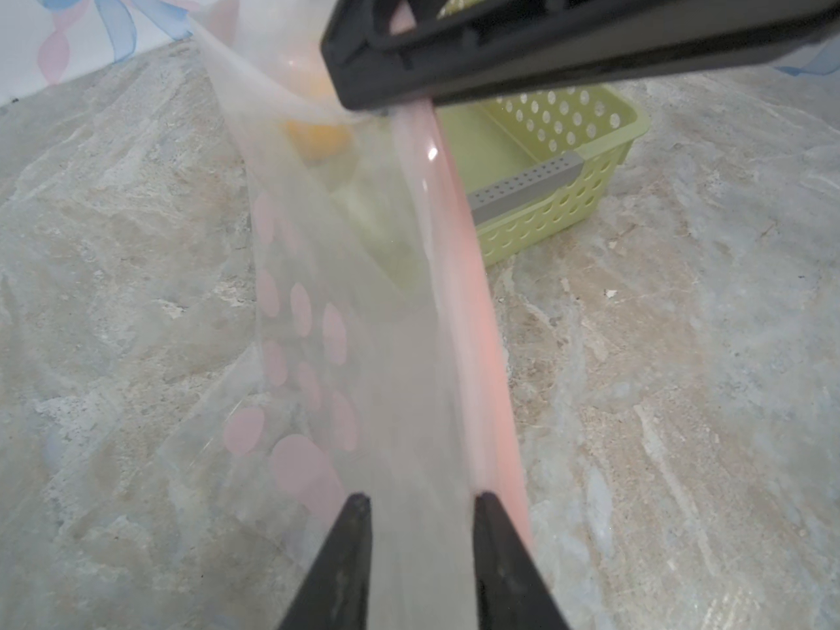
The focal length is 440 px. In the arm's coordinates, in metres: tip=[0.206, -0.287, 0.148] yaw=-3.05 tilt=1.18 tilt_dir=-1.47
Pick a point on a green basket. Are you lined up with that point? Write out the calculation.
Green basket: pixel (522, 138)
Going straight down, the gripper lands at: (428, 590)
Offset right in the picture ≈ 0.086 m
Offset up in the picture ≈ 0.309 m
Picture right, in the arm's axes = (cos(yaw), sin(yaw)) = (cos(-3.05), sin(-3.05)) = (-0.996, -0.091)
Picture up, in the arm's axes = (-sin(yaw), cos(yaw)) = (0.091, -0.996)
Move = offset right × picture right + offset up × picture up = 0.086 × (-0.996, -0.091) + 0.309 × (0.091, -0.996) = (-0.058, -0.316) m
New position = tip + move = (0.206, -0.287) + (-0.058, -0.316) = (0.148, -0.603) m
Distance to move = √((-0.058)² + (-0.316)²) = 0.321 m
Lined up (within 0.02 m)? 0.321 ≥ 0.02, so no
